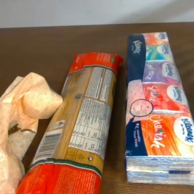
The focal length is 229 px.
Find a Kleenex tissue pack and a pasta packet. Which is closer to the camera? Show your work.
Kleenex tissue pack: at (159, 109), depth ≈ 25.7 cm
Pasta packet: at (82, 116), depth ≈ 28.8 cm
Compare the depths: 25.7 < 28.8
Closer to the camera: Kleenex tissue pack
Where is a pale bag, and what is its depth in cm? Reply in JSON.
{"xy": [15, 124], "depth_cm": 30.9}
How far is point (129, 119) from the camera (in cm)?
25.4
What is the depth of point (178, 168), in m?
0.222
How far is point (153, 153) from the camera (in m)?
0.216
